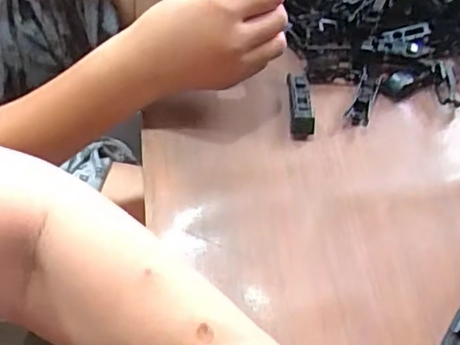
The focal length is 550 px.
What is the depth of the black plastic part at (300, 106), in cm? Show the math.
Edges: (298, 74), (303, 140)
Actual size ≈ 5.5 cm
Size in the image = sqrt((303 - 298)^2 + (140 - 74)^2) = 66 px
Distance = focal length * actual size / size in the image = 550 * 5.5 / 66 = 45.8 cm
